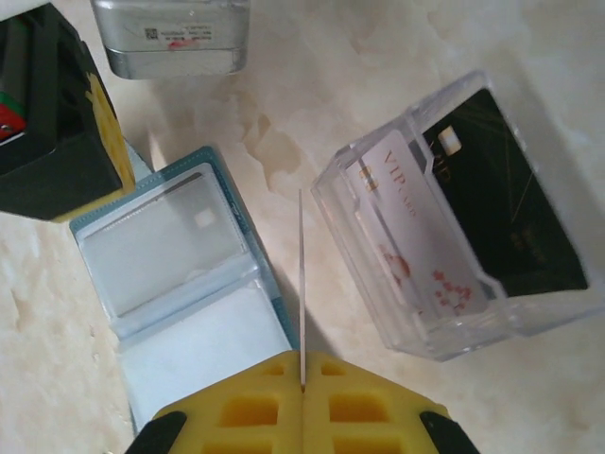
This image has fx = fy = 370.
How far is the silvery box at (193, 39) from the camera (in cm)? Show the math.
Actual span ≈ 4.1 cm
Endpoints: (102, 39), (247, 39)
Span in pixels = 247 - 102 = 145 px
Distance = focal length × actual span / span in pixels = 370 × 4.1 / 145 = 10.5 cm
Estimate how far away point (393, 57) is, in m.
0.212
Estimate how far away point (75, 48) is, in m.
0.134
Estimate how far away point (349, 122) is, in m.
0.214
